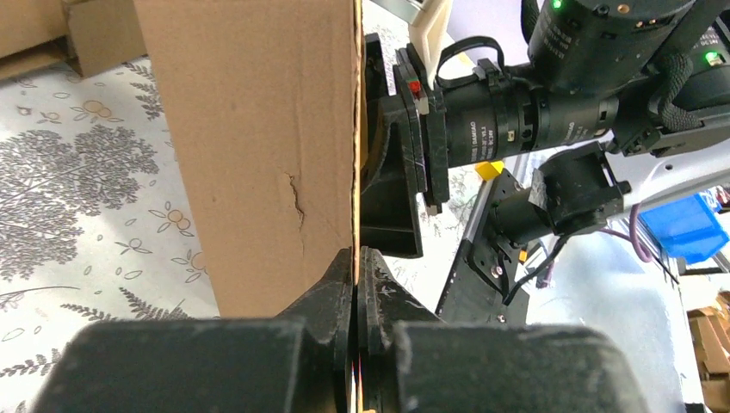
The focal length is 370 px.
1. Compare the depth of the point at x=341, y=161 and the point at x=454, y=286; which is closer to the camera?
The point at x=341, y=161
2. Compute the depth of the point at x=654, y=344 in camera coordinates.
633 mm
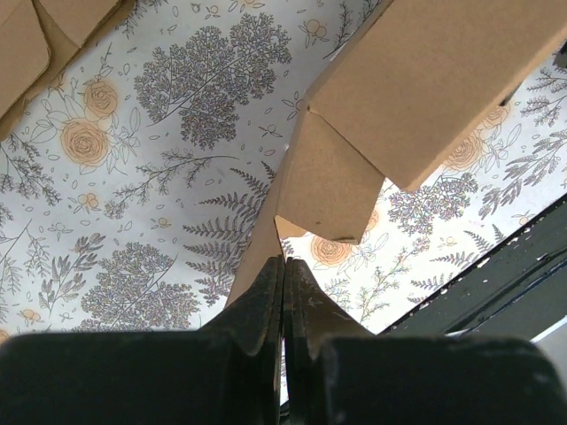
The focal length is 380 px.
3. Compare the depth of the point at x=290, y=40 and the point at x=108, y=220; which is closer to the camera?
The point at x=290, y=40
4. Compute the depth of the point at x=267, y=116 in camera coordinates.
323 mm
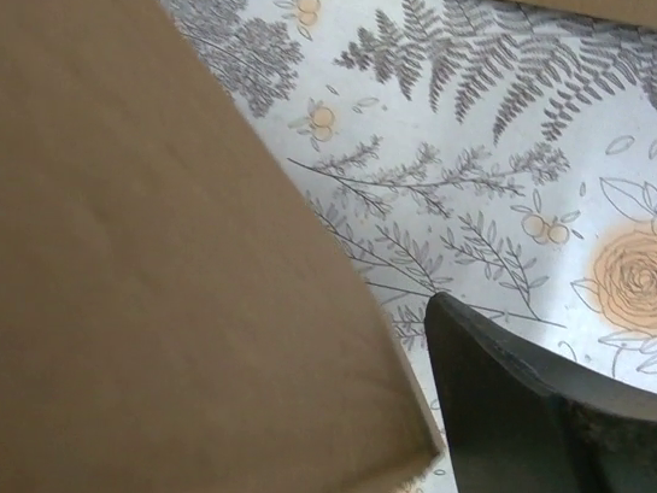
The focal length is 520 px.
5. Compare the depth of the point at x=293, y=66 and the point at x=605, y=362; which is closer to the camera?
The point at x=605, y=362
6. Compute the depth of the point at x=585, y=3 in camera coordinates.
208 mm
